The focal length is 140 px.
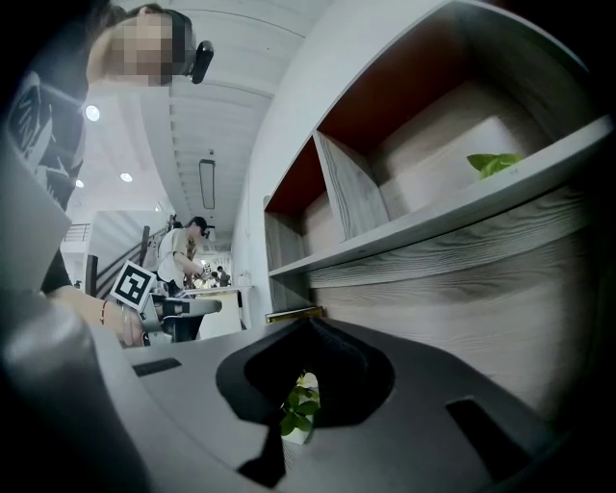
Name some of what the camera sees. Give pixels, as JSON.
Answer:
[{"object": "flowers", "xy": [299, 405]}, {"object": "person", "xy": [182, 253]}]

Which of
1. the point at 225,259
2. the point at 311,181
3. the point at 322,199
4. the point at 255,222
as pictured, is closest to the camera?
the point at 311,181

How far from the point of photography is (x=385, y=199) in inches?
9.73

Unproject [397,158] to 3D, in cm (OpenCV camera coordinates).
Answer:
(16.1, -16.1, 21.9)

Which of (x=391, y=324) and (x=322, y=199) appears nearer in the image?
(x=391, y=324)

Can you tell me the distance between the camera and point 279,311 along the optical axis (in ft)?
1.280

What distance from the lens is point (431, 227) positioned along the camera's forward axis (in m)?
0.112

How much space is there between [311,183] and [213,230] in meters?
3.669

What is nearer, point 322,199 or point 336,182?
point 336,182

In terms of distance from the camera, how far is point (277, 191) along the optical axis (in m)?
0.367

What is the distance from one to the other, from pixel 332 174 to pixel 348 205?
5.0 cm

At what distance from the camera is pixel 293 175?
0.318 m

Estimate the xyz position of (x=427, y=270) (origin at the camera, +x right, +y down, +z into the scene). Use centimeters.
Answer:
(17.2, 3.5, 17.6)

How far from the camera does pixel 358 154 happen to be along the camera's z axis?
0.258 meters

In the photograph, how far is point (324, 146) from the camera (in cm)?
20.3

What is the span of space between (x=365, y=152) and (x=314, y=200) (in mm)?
211

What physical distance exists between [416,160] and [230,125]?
2.011m

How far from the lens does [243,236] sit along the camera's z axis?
69.50 inches
